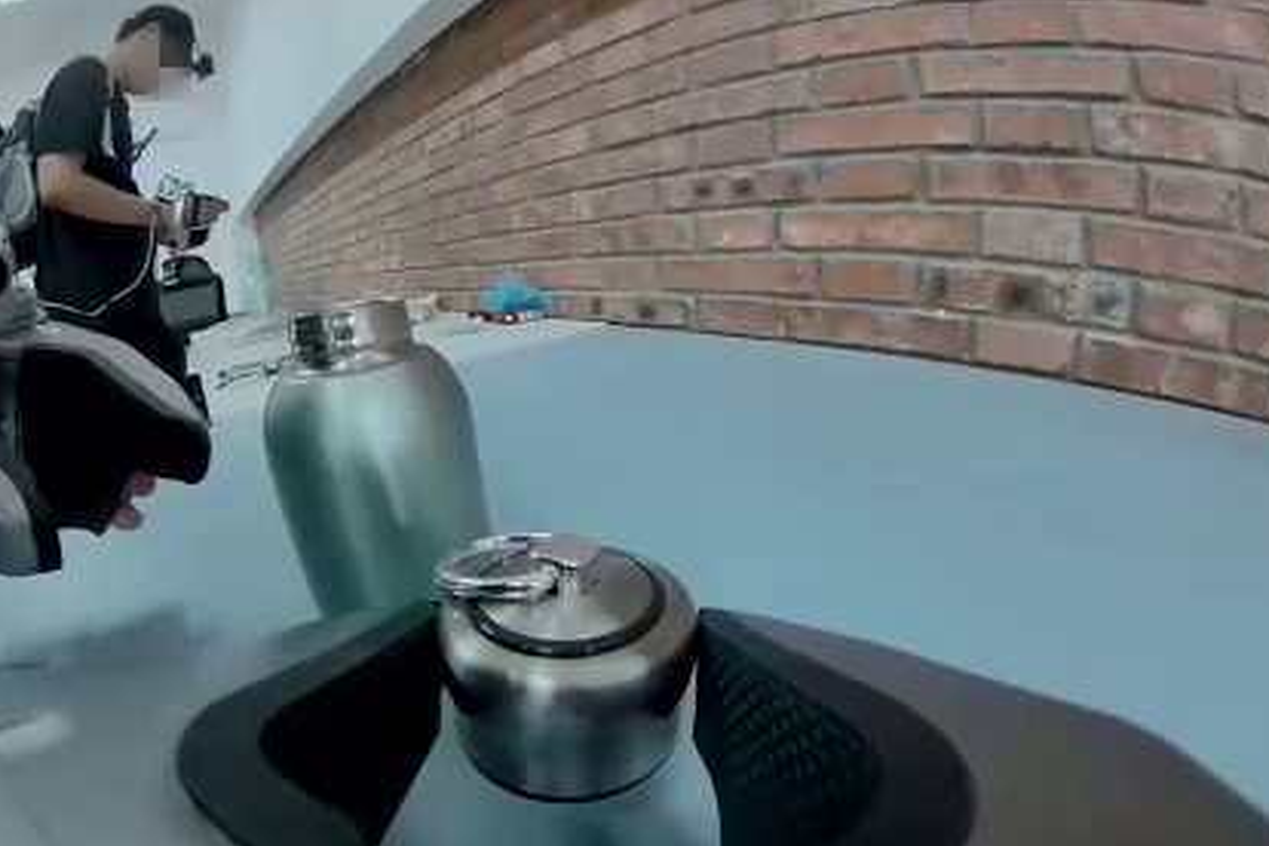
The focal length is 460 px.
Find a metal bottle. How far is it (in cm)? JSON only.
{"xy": [369, 424], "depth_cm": 12.5}
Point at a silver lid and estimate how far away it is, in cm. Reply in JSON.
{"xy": [354, 326], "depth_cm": 12.6}
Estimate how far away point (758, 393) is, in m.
0.398
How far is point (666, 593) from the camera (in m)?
0.085
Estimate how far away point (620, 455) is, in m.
0.297
